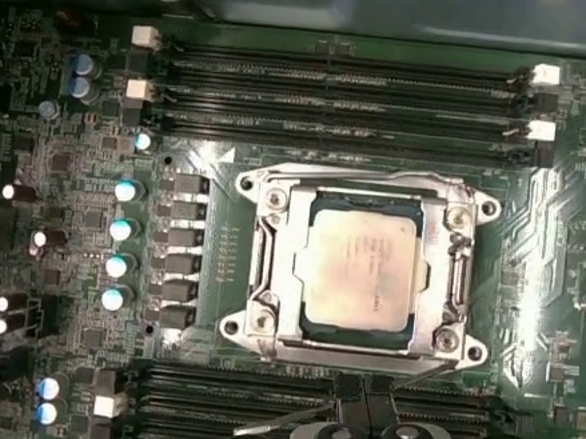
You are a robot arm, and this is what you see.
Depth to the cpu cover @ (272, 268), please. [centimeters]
20.2cm
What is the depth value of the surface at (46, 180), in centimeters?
21.4cm
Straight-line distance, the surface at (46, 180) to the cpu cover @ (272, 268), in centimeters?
9.6cm
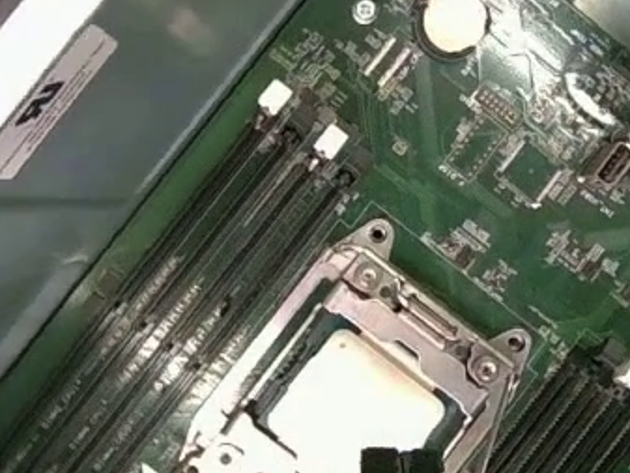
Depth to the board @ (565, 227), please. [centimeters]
23.2cm
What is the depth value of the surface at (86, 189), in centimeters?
17.5cm
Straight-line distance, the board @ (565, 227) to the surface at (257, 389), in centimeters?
10.8cm
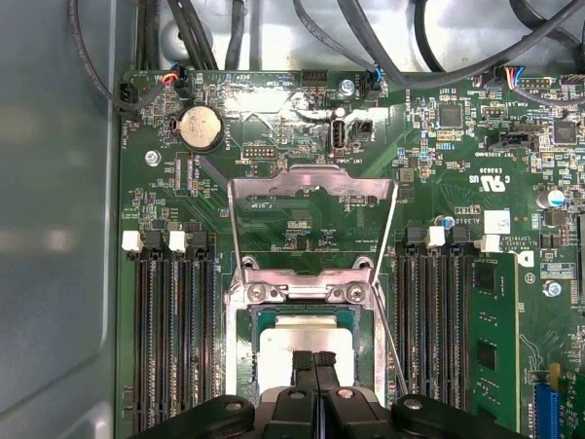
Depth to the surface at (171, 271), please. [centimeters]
18.2cm
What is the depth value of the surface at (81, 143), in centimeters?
15.7cm
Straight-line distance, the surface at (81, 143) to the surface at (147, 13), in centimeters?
9.2cm
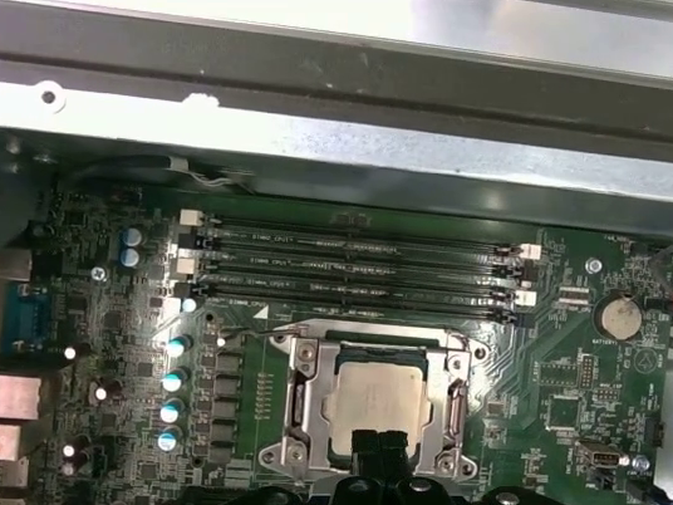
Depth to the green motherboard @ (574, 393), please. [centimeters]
23.7cm
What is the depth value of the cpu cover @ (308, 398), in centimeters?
22.1cm
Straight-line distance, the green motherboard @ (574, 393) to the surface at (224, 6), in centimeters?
25.6cm
